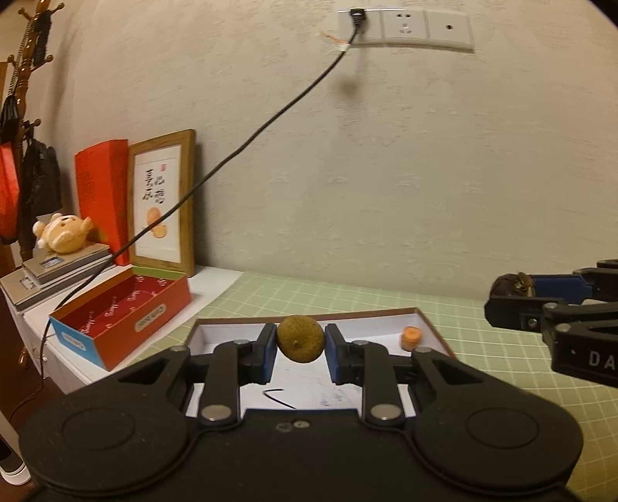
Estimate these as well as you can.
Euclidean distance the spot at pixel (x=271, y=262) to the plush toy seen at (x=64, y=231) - 62.1 cm
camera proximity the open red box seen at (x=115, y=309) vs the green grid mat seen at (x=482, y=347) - The green grid mat
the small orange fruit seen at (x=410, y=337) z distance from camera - 36.9 cm
